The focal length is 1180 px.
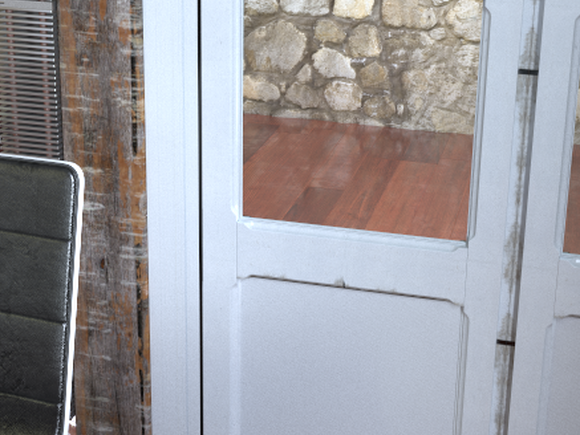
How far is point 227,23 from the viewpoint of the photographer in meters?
1.92

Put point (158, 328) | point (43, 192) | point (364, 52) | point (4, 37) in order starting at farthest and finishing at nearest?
point (158, 328) > point (4, 37) > point (364, 52) > point (43, 192)

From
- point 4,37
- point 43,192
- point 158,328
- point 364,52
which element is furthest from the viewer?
point 158,328

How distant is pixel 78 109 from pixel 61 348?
1.53 ft

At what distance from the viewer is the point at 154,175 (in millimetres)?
2053

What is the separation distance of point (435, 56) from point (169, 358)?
757 millimetres

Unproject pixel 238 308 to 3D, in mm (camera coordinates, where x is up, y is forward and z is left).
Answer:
(-162, 2119, 92)

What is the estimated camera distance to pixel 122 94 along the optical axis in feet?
6.58

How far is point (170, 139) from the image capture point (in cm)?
202

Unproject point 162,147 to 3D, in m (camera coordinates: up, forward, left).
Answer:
(0.12, 2.03, 0.22)

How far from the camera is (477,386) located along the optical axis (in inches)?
80.3

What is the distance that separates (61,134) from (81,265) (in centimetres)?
25

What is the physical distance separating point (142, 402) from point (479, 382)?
63cm

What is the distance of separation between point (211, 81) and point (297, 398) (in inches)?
23.9

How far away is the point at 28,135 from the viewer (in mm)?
2081

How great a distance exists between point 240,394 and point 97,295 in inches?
12.6

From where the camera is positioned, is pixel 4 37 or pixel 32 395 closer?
pixel 32 395

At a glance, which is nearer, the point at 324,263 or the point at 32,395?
the point at 32,395

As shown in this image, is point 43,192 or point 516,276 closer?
point 43,192

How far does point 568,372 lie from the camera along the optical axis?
2.00m

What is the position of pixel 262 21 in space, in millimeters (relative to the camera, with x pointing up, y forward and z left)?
(322, 1917, 46)

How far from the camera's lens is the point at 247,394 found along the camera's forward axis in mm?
2184

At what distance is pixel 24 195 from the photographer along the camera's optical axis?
1.76 meters
